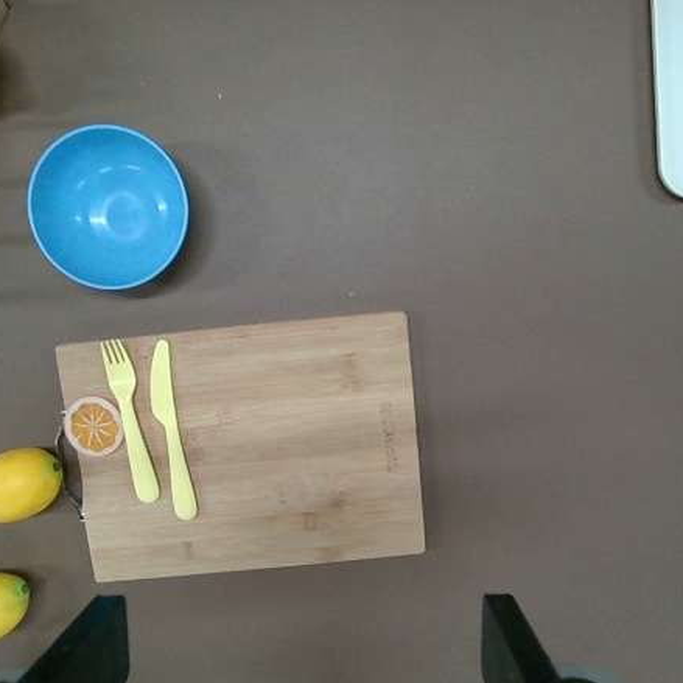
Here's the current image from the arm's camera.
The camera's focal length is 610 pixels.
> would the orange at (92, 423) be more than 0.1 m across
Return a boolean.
false
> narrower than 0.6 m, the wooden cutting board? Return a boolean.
true
